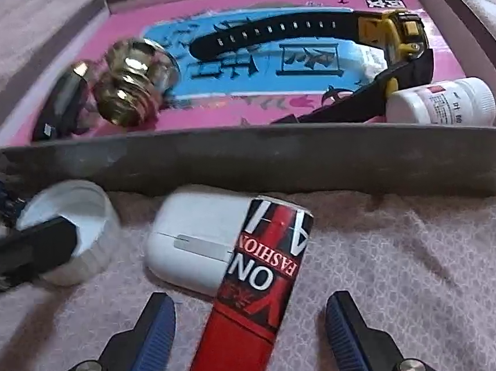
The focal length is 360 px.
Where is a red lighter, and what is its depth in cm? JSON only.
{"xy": [257, 301], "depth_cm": 10.9}
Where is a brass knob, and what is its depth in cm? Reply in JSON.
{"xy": [132, 84], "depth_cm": 15.4}
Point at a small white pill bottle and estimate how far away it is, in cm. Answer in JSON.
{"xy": [442, 101], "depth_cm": 12.2}
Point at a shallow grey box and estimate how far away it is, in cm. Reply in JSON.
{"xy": [257, 162], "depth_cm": 13.5}
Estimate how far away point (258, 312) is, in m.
0.11
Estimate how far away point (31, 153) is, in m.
0.14
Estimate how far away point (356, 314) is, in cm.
10.2
